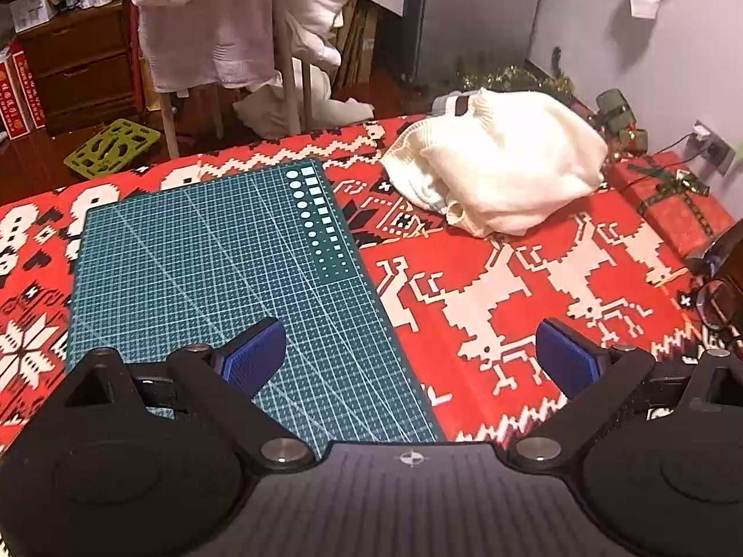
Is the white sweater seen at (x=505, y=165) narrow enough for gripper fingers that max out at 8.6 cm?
no
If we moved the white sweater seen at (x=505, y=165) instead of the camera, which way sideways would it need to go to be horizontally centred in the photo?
left
